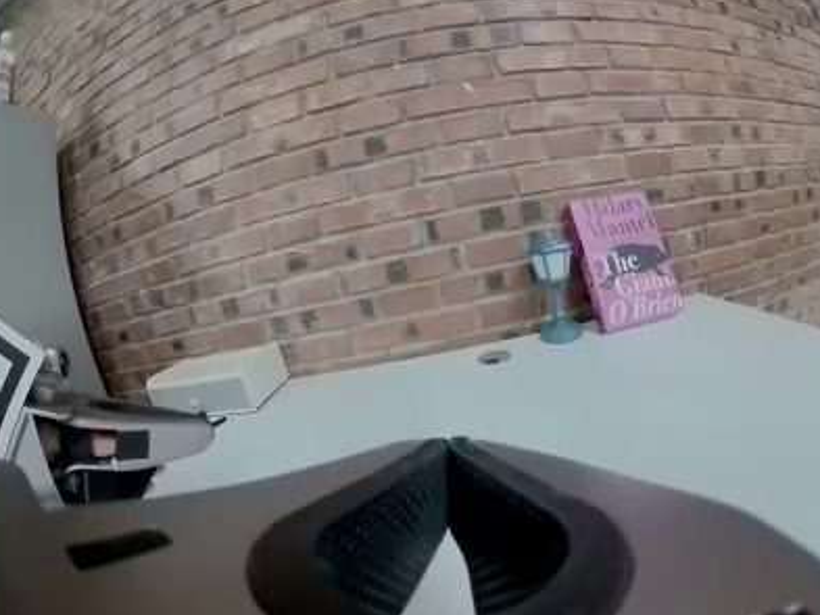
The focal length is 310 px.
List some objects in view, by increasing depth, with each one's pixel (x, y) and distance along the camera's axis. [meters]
- white box: [240, 380]; 0.448 m
- blue lantern: [549, 255]; 0.487 m
- pink book: [629, 276]; 0.505 m

